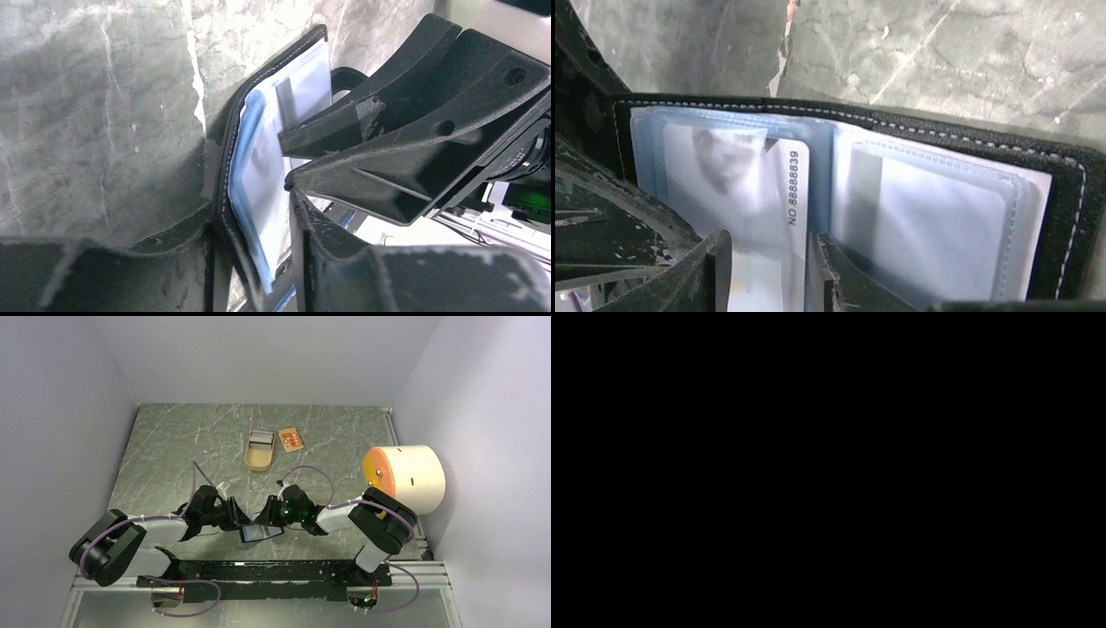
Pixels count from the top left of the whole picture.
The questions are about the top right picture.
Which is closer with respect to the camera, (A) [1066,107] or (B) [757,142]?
(A) [1066,107]

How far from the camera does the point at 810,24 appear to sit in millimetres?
148

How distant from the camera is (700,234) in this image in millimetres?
161

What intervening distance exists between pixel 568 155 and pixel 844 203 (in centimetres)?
8.4

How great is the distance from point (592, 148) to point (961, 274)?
14.1 centimetres

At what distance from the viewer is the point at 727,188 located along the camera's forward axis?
0.500 feet

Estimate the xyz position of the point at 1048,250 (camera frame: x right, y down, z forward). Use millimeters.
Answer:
(46, 20, 100)

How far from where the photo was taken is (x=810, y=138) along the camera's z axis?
0.138 metres

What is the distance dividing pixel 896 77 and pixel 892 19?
0.015m

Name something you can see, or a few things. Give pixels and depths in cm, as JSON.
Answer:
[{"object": "holder", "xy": [923, 219], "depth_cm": 12.0}, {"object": "pale credit card", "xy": [754, 198], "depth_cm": 14.9}]

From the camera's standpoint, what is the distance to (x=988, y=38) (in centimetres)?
10.9

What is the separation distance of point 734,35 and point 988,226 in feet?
0.391

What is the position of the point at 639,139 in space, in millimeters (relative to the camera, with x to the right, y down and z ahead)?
(-70, -6, 161)

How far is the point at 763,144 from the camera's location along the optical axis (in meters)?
0.142

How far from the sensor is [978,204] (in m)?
0.109

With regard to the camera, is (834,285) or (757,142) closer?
(834,285)

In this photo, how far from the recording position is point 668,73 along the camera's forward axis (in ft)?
0.727
